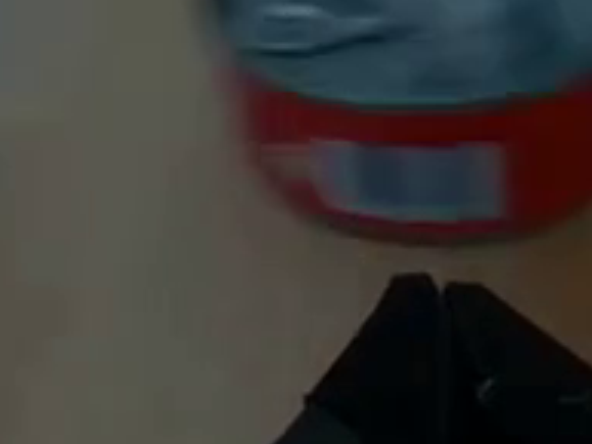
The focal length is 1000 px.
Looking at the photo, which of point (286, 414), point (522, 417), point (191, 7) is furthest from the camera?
point (191, 7)

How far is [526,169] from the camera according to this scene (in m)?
0.157

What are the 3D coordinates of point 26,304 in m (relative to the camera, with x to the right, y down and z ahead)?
(-0.047, 0.014, 0.180)

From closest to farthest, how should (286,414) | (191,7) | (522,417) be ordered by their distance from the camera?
(522,417)
(286,414)
(191,7)

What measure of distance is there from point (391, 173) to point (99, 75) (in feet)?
0.305

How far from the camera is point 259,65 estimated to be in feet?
0.536

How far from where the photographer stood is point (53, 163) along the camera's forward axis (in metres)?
0.206

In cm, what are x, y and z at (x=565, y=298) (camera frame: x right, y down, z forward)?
(4.4, 1.2, 15.8)

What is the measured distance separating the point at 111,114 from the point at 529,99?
0.100 meters

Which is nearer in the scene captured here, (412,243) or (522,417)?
(522,417)

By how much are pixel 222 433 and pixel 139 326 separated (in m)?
0.028

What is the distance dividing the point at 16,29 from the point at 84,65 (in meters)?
0.028

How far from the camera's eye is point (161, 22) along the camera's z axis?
0.236m

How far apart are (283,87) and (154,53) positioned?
0.077 metres

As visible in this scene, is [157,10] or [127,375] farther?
[157,10]

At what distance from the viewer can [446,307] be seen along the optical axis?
0.098 meters

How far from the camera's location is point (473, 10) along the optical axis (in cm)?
16.5

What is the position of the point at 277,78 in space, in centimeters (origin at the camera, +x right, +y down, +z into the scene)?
(-0.3, -2.3, 16.0)

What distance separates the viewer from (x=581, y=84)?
14.9cm

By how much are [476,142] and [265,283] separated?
0.150 feet

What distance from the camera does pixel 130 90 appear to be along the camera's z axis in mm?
219

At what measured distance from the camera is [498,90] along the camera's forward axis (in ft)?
0.489

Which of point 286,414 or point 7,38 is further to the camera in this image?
point 7,38
